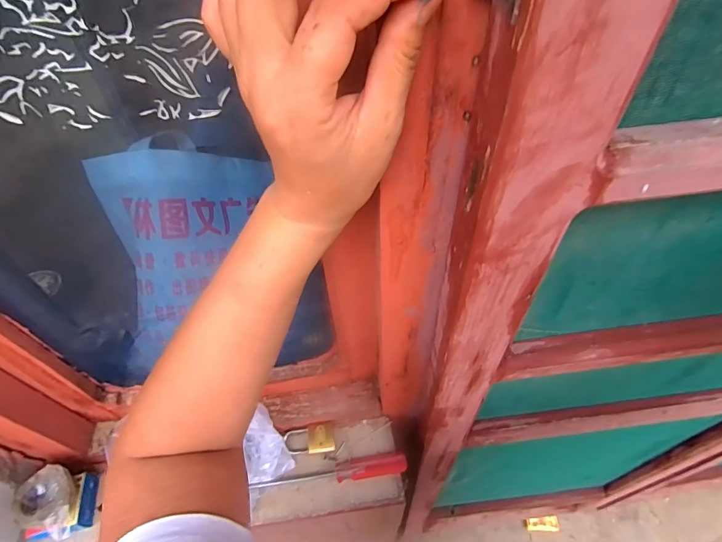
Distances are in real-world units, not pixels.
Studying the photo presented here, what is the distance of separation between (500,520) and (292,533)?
0.68 meters

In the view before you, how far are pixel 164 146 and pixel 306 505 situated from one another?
0.45 m

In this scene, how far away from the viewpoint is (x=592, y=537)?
50.57 inches

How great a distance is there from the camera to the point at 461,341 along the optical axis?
0.31 metres

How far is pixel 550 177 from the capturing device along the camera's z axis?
188 millimetres

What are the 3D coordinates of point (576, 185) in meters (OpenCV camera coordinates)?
(0.105, -0.042, 0.194)

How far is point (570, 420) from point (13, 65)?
65.1 centimetres

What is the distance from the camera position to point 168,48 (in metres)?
0.21

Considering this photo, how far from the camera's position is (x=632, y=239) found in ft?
0.90

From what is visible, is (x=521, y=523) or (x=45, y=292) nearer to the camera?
(x=45, y=292)

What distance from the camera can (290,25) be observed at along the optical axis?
5.96 inches

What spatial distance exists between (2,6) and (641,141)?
0.31 m

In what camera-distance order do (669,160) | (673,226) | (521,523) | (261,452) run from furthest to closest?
(521,523)
(261,452)
(673,226)
(669,160)

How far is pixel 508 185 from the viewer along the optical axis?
189mm

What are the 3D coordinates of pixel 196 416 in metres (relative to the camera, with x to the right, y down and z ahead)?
(-0.109, 0.096, 0.265)

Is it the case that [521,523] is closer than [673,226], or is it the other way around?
[673,226]

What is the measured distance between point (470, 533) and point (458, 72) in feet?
4.96

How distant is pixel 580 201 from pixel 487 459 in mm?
978

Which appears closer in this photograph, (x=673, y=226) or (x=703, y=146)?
(x=703, y=146)

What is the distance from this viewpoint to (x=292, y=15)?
0.15 metres

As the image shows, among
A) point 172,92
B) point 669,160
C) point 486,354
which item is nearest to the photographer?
point 669,160

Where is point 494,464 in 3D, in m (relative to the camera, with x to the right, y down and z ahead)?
(0.340, 0.490, 1.012)

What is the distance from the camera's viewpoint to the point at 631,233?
26.8cm
